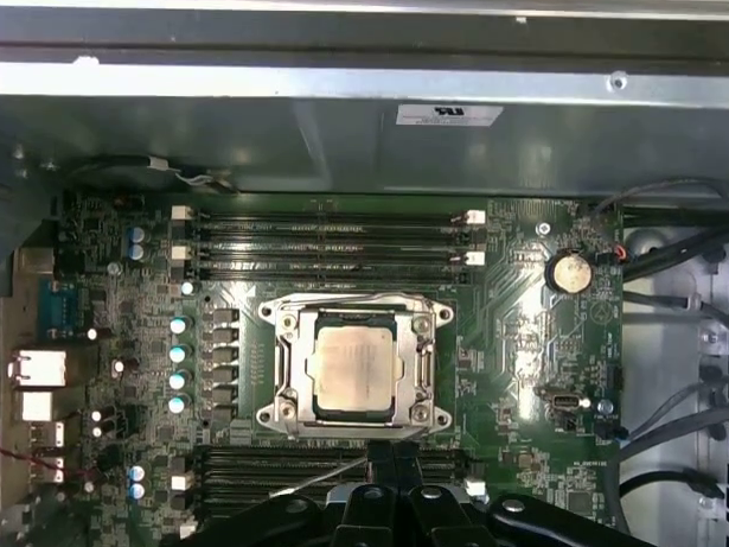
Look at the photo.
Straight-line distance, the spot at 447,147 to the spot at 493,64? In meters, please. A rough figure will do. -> 0.07 meters
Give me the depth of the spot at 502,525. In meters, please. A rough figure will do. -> 0.10 meters
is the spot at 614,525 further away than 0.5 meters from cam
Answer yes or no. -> no
